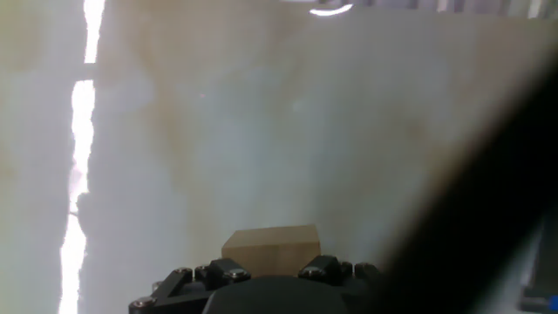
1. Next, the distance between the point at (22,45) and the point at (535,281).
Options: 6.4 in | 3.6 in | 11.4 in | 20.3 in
20.3 in
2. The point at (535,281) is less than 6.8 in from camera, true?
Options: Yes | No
No
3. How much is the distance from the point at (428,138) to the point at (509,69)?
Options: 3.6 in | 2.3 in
3.6 in
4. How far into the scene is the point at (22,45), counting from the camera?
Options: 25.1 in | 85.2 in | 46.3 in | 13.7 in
13.7 in
